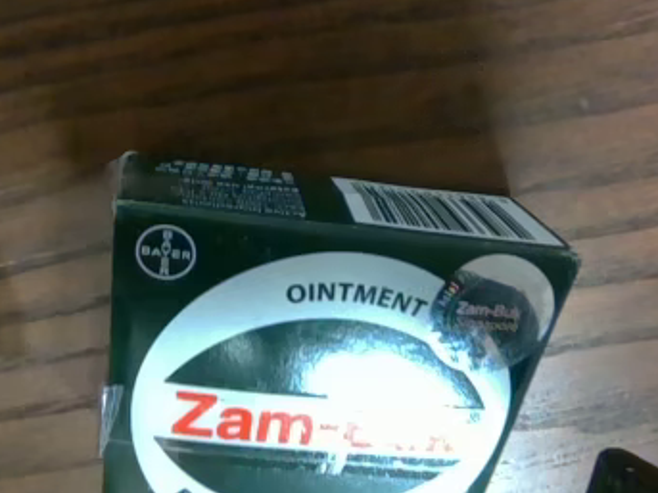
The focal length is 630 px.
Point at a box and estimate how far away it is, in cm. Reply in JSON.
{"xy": [336, 304], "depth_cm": 8.1}
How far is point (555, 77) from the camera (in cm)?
9.6
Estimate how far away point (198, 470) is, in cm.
9.1
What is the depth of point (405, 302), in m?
0.082
